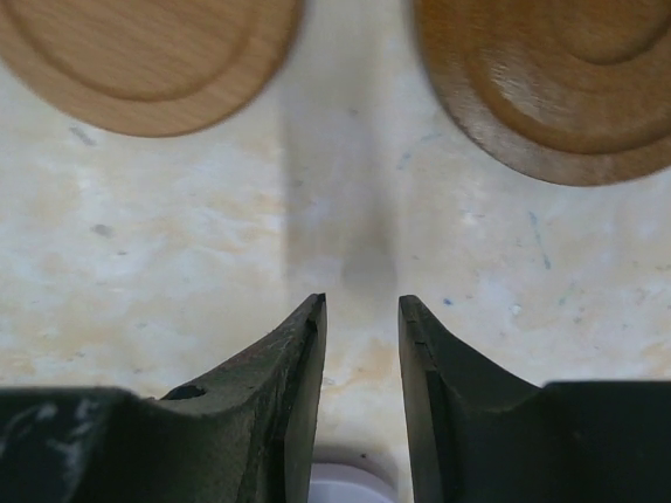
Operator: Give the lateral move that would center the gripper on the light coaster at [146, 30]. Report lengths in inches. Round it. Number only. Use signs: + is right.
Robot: -2
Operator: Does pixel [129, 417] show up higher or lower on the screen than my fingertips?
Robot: lower
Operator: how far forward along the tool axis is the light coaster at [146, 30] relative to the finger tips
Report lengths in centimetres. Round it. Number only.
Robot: 4
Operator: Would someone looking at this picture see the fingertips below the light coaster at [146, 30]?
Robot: yes
